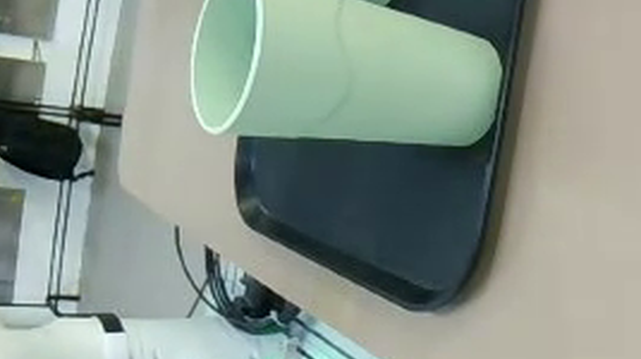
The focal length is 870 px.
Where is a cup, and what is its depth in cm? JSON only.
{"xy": [297, 58], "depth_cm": 40.4}
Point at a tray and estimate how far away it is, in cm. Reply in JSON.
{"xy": [393, 218], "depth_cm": 56.7}
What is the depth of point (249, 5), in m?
0.45
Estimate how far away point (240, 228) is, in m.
0.77
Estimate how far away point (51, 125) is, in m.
3.89
